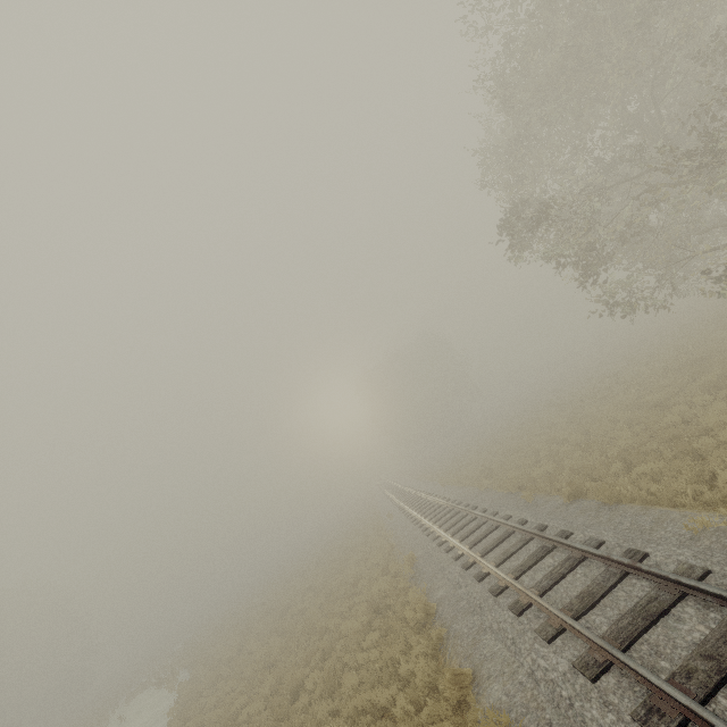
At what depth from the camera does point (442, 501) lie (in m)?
20.4

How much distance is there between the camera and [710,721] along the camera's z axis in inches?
143

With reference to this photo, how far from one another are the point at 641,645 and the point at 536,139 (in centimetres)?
1847

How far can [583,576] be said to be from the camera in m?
7.31

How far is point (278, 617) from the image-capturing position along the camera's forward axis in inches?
862

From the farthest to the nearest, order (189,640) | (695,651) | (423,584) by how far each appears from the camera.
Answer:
1. (189,640)
2. (423,584)
3. (695,651)

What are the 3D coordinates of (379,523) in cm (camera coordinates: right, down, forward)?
(135, 1308, 2980)

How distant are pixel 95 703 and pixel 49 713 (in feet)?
28.9

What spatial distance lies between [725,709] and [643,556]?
3081 millimetres

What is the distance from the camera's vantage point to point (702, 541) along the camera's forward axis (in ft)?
21.0

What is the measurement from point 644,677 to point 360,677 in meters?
8.11

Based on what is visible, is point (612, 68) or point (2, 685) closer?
point (612, 68)

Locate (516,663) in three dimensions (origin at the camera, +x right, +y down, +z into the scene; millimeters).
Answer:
(2748, 5405, 6539)

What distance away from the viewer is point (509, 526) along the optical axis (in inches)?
460

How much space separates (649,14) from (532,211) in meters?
6.89

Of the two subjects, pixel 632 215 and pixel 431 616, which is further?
pixel 632 215

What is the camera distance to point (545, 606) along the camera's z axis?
22.3 feet

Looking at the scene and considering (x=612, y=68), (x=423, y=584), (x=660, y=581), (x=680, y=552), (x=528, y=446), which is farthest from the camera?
(x=528, y=446)

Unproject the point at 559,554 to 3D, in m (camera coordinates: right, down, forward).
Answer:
(4.62, 4.51, 8.57)

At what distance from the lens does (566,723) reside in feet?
16.4

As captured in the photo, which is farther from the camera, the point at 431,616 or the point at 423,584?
the point at 423,584
